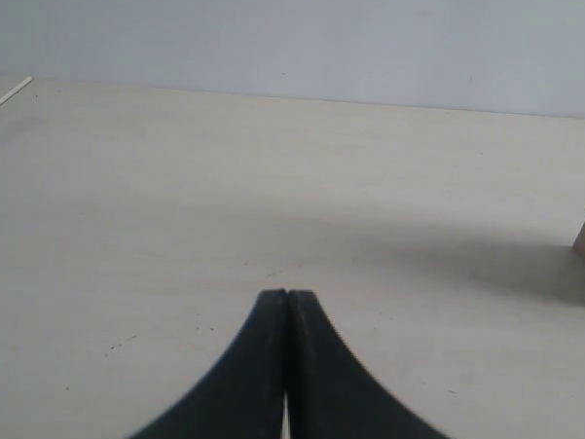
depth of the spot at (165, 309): 345 mm
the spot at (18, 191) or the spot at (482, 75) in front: the spot at (18, 191)
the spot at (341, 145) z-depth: 553 mm
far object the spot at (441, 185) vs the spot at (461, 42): the spot at (461, 42)
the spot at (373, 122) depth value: 607 mm
